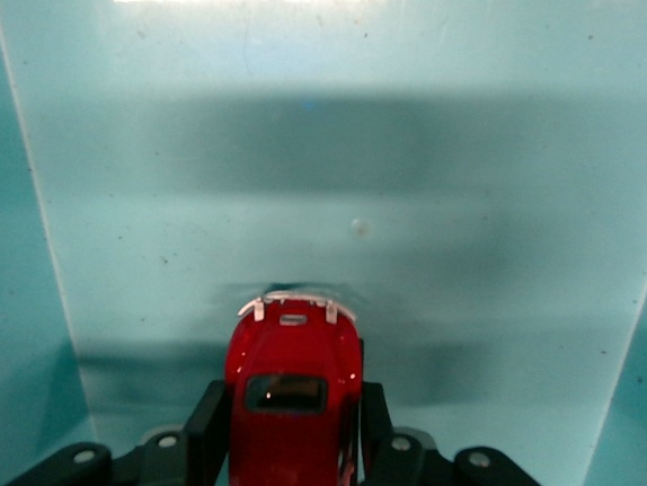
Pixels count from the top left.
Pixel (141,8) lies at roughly 4.9 inches from the camera.
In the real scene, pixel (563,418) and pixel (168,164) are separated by 7.4 inches, point to point.
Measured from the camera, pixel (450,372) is 6.8 inches away.
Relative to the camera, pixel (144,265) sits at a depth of 6.1 inches.
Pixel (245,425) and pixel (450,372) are 3.5 inches apart.
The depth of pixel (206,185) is 5.7 inches.
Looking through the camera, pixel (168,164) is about 5.6 inches away.
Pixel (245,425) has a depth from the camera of 5.0 inches.
